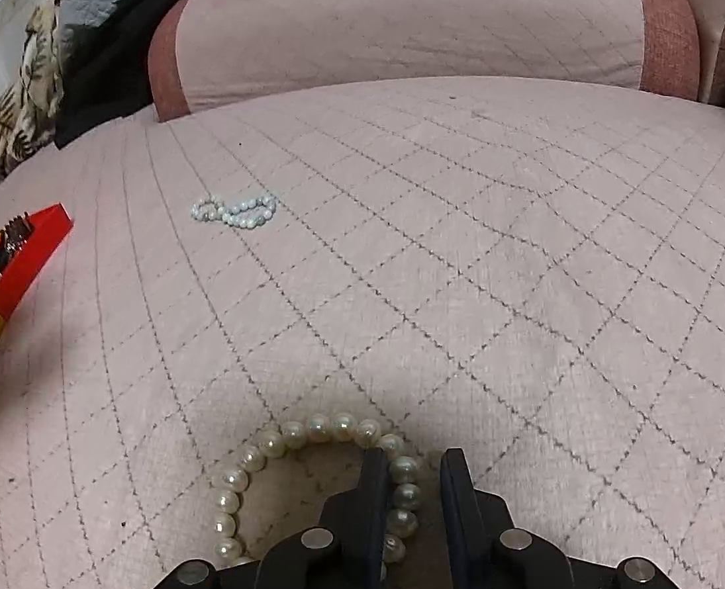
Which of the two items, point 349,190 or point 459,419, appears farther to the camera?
point 349,190

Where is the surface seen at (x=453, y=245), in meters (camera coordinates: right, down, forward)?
(0.043, -0.024, 0.194)

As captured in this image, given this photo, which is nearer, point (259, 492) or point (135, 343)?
point (259, 492)

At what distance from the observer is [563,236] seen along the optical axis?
184mm

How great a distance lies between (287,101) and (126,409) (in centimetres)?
36.8

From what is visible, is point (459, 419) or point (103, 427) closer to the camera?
point (459, 419)

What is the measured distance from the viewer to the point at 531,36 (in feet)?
1.252

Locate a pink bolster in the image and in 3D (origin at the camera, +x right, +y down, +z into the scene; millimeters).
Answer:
(418, 24), at (54, -330, 409)

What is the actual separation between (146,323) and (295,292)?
0.289ft

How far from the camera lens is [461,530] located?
0.075 meters

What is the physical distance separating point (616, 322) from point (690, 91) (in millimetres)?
476

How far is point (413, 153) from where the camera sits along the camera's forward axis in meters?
0.266

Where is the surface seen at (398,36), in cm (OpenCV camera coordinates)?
(3.3, -31.8, 42.2)

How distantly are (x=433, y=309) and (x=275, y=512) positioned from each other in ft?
0.333

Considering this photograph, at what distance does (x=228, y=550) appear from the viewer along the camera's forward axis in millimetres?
107

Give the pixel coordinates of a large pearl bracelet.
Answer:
(285,461)

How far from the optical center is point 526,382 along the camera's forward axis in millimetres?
134

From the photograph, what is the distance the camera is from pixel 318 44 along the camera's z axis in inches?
17.64

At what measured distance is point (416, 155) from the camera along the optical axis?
10.39 inches
